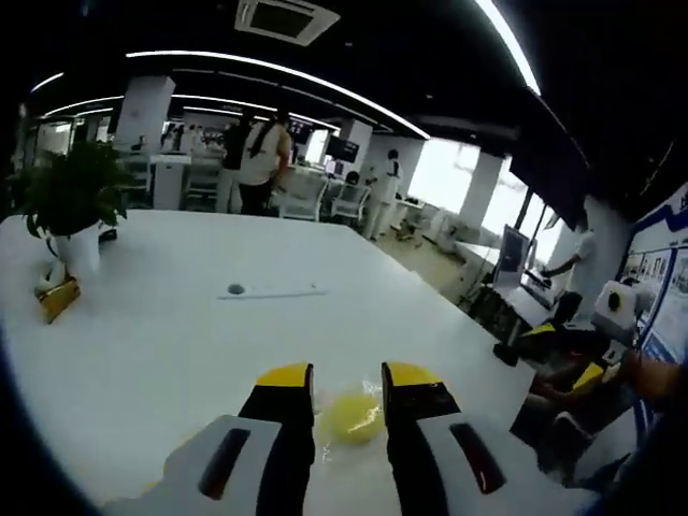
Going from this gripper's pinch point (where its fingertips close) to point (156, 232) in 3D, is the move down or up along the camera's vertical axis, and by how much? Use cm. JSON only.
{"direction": "up", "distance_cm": 13.8}

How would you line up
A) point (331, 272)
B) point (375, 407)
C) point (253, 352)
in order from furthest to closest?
point (331, 272), point (253, 352), point (375, 407)

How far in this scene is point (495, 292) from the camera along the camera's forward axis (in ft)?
2.33

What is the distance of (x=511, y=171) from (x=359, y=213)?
2.94 metres

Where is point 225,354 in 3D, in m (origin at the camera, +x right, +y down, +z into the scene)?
(-0.211, 0.165, 0.323)

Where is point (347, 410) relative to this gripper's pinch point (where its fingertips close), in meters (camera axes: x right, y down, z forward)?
(0.001, 0.162, 0.143)

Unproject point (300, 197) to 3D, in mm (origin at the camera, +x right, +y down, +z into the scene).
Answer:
(-574, -725, 2612)

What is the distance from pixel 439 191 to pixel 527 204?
4620 millimetres

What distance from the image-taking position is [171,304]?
14.18 inches

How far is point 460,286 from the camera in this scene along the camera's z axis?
3209 mm

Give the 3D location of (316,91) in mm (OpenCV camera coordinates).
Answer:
(-766, -3977, 4356)

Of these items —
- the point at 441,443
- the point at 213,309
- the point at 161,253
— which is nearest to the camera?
the point at 441,443

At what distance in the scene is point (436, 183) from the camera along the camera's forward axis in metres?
4.97

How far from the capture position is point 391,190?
3652mm

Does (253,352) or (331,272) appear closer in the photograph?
(253,352)

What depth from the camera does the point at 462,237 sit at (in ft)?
14.03

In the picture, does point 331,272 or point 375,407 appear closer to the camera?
point 375,407

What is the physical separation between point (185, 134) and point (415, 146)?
5.78 metres

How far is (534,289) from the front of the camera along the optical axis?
1.20 m

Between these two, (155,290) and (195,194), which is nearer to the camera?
(155,290)

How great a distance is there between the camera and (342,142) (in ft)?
11.19

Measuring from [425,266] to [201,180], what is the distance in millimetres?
3596

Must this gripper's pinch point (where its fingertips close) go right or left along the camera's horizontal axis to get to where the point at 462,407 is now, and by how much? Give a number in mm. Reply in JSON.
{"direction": "right", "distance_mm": 232}

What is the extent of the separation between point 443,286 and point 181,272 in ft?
10.23

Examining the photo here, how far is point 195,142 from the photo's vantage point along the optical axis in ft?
12.49

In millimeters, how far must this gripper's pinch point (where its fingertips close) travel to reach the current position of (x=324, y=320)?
390

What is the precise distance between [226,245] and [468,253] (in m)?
2.08
